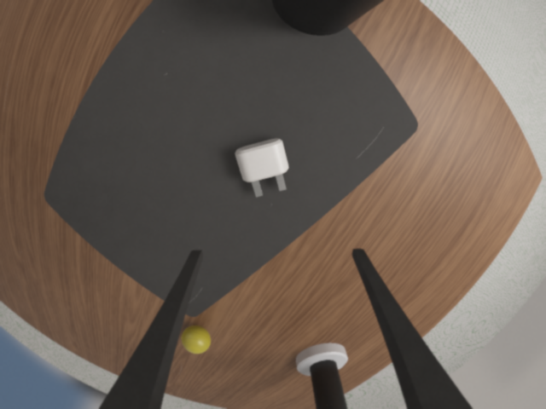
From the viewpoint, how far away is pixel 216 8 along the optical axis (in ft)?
0.52

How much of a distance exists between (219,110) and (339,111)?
107 millimetres

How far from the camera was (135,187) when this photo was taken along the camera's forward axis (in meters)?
0.22

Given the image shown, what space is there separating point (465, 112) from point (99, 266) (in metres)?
0.50

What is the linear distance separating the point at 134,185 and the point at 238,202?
0.11 m

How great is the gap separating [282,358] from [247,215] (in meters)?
0.29

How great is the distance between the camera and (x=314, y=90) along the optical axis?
0.19 m

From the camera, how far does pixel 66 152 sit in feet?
0.65

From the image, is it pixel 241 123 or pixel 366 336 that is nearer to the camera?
pixel 241 123

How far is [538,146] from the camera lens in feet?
3.40

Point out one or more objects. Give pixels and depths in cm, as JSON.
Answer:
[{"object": "ball", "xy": [195, 339], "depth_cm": 28.2}, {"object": "plug", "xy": [263, 163], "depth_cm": 19.8}]

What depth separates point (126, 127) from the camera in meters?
0.20

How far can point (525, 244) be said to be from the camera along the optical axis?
1456mm

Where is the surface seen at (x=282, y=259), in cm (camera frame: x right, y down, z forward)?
(1.1, 6.2, 26.9)

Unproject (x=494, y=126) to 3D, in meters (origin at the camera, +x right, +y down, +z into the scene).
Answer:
(0.286, -0.101, 0.209)

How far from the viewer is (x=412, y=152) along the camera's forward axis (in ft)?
0.73

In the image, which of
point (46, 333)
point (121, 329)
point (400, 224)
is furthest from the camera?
point (46, 333)

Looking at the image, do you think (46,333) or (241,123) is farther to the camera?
(46,333)
